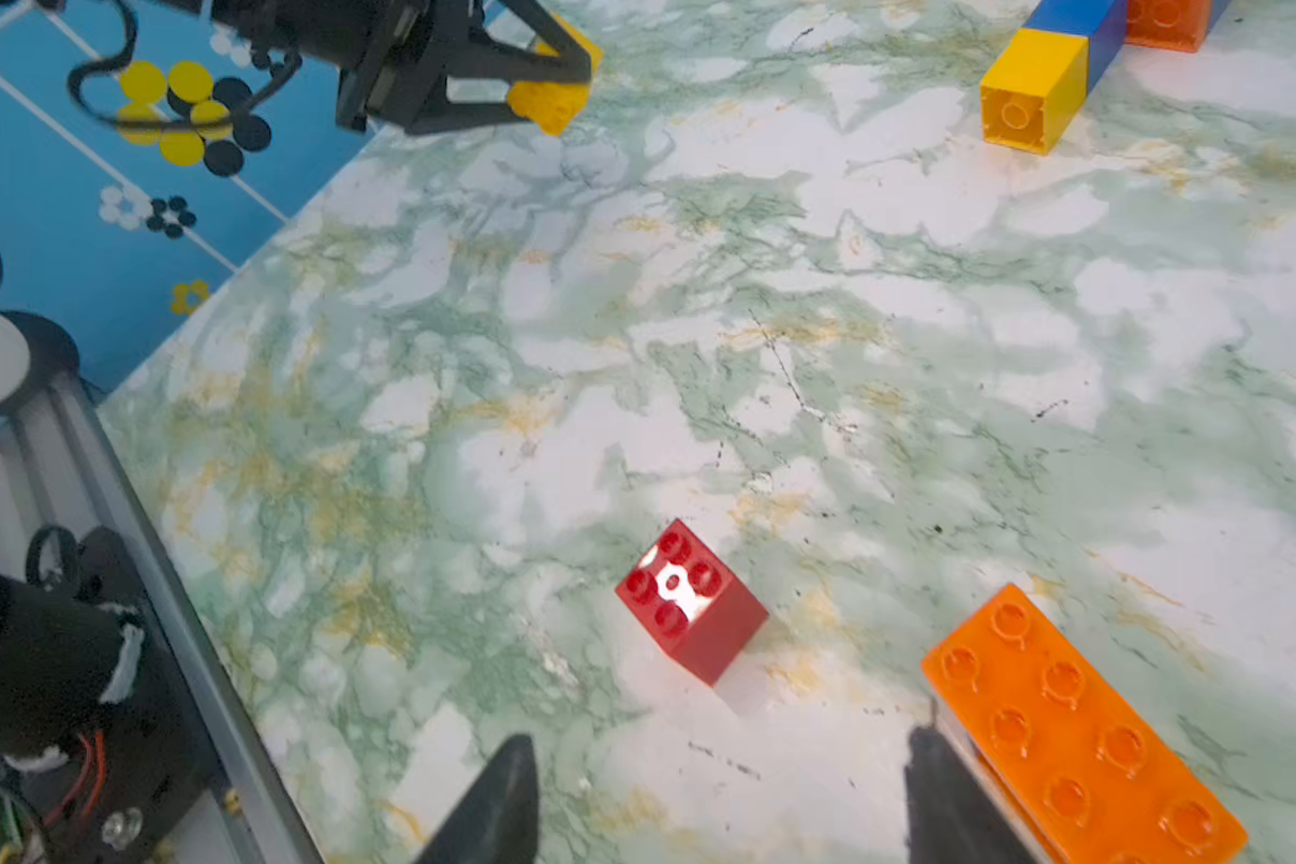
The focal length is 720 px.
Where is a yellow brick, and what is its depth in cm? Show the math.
Pixel: (1030, 93)
Edges: (980, 83), (1084, 98)
Apparent size = √((1084 - 980)² + (98 - 83)²) = 105 px
Real size ≈ 5.0 cm
Distance from the camera = focal length · real size / apparent size = 720 · 5.0 / 105 = 34.3 cm
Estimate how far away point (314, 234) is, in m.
0.522
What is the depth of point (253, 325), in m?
0.483
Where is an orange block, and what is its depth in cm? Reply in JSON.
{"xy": [1108, 795], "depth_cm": 15.6}
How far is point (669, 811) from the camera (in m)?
0.236
